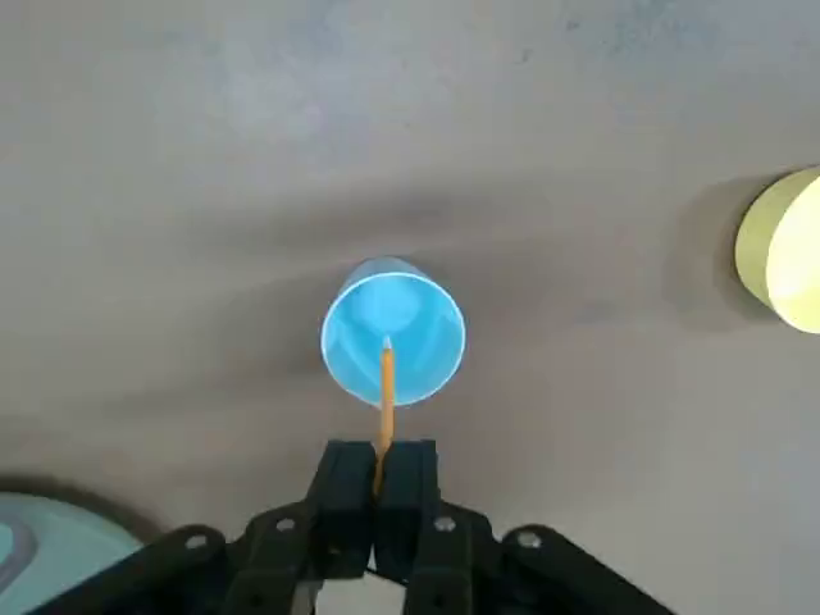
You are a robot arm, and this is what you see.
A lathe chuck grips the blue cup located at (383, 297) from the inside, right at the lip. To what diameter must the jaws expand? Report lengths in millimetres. 72
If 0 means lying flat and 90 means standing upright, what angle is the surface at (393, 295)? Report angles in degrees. 3
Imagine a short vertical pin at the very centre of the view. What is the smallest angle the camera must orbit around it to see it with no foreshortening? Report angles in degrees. 70
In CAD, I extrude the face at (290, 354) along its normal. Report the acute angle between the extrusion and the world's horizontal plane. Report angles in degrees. 90
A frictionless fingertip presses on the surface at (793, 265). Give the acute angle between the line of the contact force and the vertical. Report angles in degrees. 6
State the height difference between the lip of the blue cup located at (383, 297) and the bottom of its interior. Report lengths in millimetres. 76
